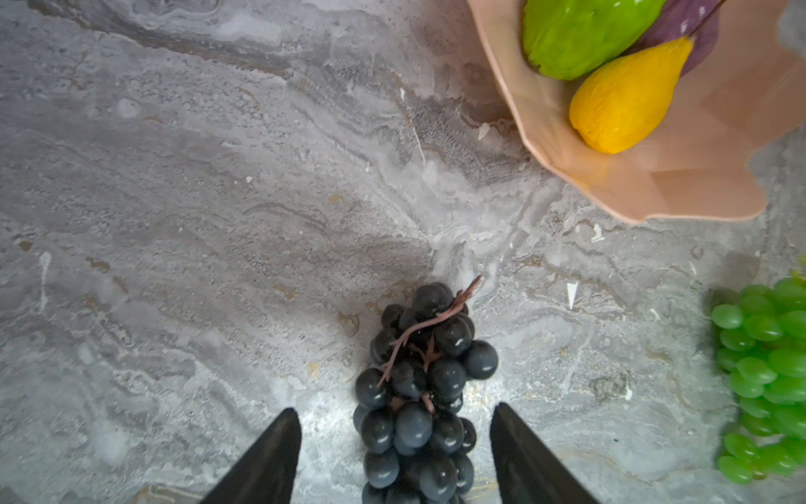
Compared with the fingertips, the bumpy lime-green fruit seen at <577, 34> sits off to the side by 10.8cm right.
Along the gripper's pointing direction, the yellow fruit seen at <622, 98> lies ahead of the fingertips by 12.6cm.
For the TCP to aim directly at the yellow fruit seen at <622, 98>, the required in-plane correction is 13.7cm right and 9.2cm up.
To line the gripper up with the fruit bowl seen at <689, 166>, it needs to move 20.5cm right.
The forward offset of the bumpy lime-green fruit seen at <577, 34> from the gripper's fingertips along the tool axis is 13.7cm.
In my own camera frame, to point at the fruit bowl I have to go up.
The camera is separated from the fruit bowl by 19.4cm.
